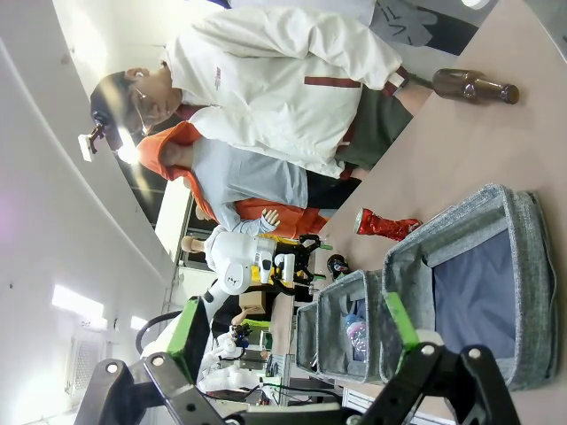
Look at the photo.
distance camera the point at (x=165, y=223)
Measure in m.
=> Approximately 4.698 meters.
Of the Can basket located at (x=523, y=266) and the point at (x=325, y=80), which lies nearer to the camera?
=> The Can basket located at (x=523, y=266).
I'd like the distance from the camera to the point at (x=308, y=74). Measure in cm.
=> Approximately 75.5 centimeters.
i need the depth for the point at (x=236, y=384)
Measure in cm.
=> Approximately 237.1 centimeters.
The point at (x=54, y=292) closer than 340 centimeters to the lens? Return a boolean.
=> True
